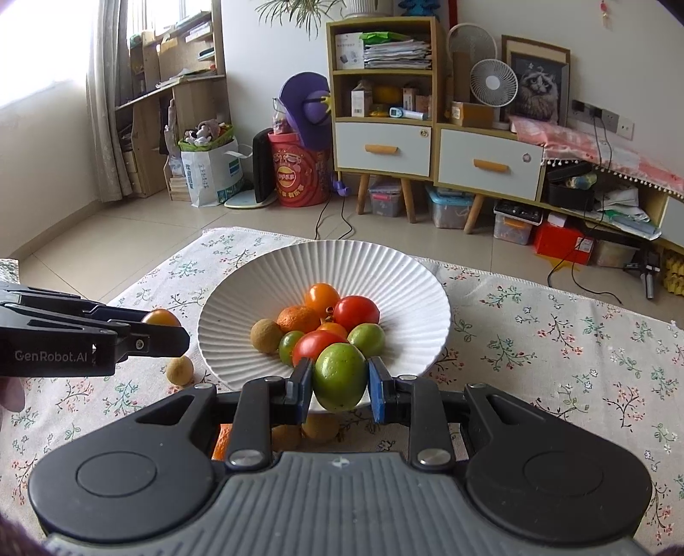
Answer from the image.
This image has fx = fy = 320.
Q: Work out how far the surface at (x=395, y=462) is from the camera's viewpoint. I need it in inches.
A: About 2.2 inches.
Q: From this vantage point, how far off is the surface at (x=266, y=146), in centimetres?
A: About 127.2 centimetres.
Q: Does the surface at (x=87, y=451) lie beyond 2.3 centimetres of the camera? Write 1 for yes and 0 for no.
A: 1
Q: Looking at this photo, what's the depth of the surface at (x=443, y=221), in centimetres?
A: About 115.5 centimetres.
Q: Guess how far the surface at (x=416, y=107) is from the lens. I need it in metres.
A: About 1.029 metres.
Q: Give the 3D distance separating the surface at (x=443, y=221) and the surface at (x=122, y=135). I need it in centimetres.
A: About 208.7 centimetres.
